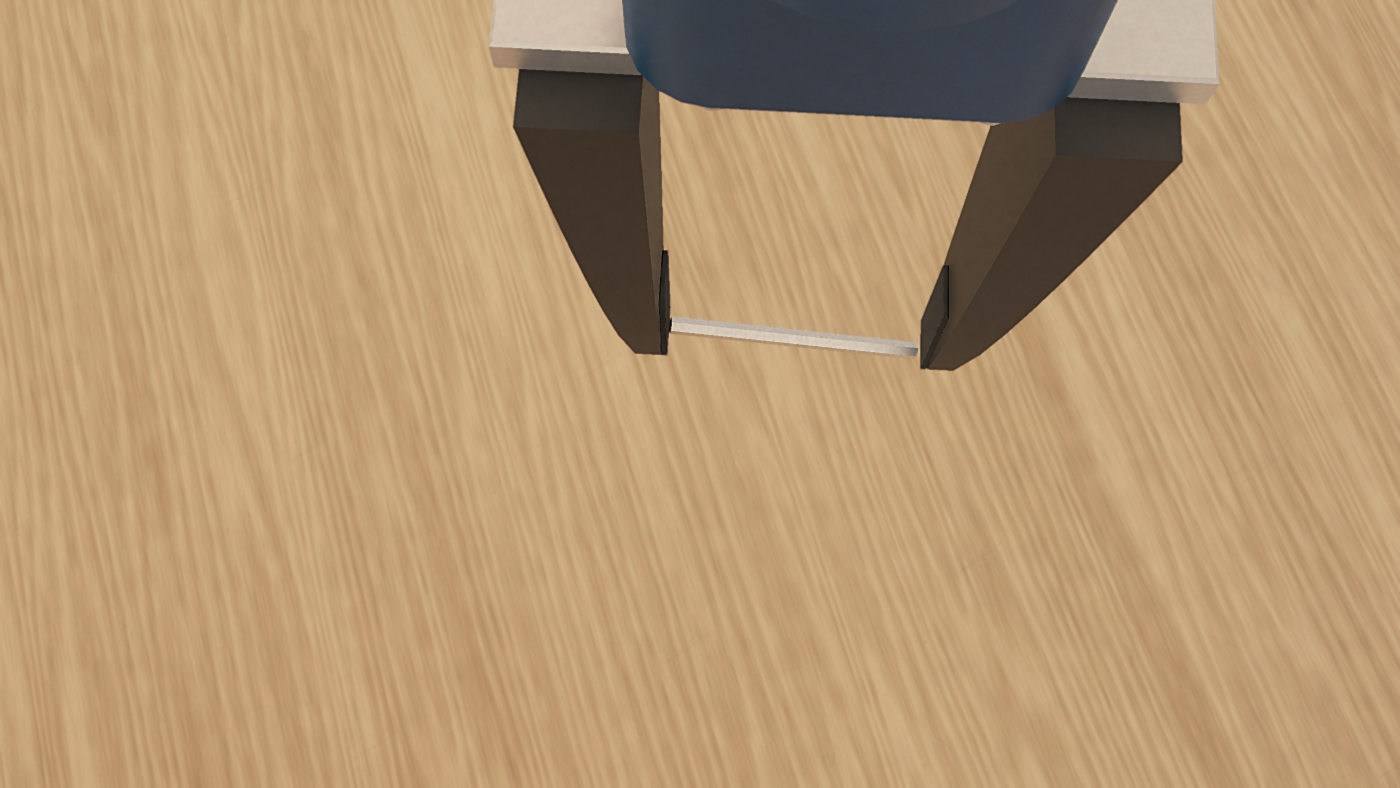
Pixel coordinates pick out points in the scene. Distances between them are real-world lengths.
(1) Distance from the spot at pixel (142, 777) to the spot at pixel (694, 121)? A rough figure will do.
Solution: Approx. 0.8 meters
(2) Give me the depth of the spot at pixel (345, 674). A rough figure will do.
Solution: Approx. 1.4 meters
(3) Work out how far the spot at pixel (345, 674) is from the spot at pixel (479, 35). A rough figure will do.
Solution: Approx. 0.7 meters
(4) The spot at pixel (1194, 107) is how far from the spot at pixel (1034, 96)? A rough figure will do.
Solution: Approx. 1.5 meters
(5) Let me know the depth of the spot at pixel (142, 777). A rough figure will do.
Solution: Approx. 1.3 meters
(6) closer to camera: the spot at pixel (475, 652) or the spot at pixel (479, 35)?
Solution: The spot at pixel (475, 652)
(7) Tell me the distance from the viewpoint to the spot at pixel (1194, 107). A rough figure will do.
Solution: Approx. 1.6 meters
